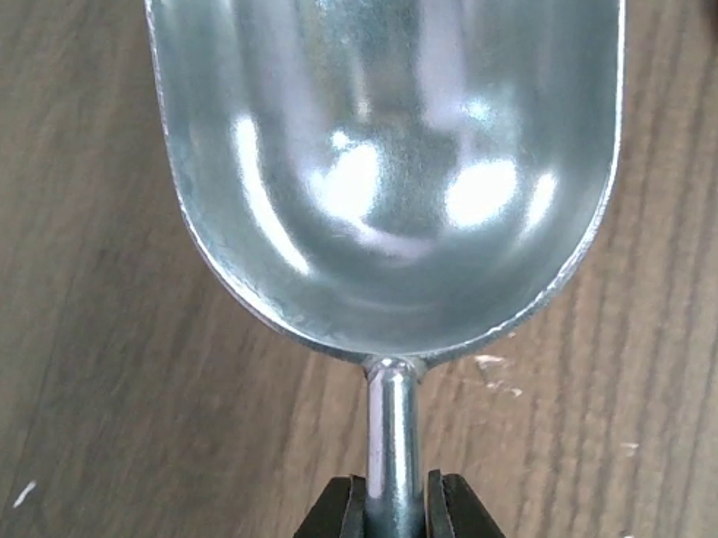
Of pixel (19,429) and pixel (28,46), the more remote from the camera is pixel (28,46).
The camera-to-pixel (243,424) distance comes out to 10.1 inches.
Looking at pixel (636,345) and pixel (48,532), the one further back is pixel (48,532).
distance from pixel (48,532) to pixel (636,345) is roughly 11.0 inches
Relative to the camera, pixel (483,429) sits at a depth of 8.9 inches.
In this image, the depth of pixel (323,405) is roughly 9.8 inches.
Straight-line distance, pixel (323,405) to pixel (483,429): 2.7 inches.
